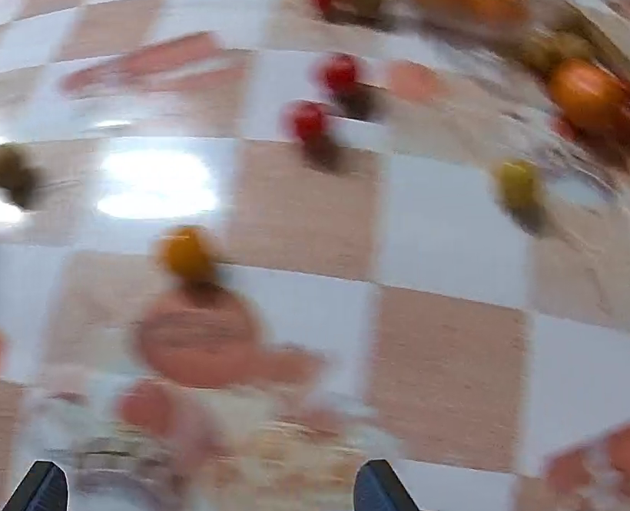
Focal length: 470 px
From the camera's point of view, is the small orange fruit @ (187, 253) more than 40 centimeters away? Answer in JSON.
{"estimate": false}
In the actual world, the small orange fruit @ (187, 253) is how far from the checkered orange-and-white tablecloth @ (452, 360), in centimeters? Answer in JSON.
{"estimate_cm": 10.8}
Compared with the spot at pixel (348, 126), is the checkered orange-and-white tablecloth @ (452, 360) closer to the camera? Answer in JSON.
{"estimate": true}
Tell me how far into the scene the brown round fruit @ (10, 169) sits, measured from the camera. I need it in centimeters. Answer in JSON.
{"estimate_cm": 19.4}
